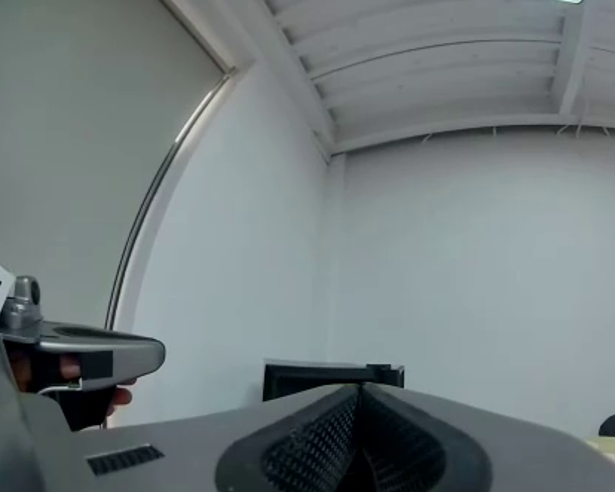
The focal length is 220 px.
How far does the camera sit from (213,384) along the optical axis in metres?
0.849

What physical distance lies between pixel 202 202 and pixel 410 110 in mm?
1825

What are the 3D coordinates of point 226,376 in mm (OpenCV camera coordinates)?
(-389, 577, 918)

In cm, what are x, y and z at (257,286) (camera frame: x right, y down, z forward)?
(-26.8, 20.9, 119.1)

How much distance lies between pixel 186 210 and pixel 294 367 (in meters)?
0.723

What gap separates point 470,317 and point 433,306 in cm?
24.2

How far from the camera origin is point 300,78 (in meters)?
1.559

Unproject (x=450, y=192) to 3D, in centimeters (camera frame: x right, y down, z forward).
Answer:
(104.5, -42.9, 143.9)

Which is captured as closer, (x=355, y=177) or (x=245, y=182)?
(x=245, y=182)

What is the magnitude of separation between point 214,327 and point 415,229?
1382 mm

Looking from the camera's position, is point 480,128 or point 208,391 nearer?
point 208,391

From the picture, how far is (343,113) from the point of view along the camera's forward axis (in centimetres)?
192.4

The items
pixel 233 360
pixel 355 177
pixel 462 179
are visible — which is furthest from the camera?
pixel 355 177

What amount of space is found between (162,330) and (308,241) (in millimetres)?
1142

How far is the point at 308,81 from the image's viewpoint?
165.2cm

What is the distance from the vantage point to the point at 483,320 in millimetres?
1013

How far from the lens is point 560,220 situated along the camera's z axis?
91.9 cm

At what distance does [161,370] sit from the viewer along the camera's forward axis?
2.246ft

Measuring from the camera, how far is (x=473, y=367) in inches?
37.04

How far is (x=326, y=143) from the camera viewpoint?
2021 millimetres

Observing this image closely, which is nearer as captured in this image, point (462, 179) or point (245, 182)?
point (245, 182)

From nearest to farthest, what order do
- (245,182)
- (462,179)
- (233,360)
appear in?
1. (233,360)
2. (245,182)
3. (462,179)

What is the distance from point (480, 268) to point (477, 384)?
723 mm
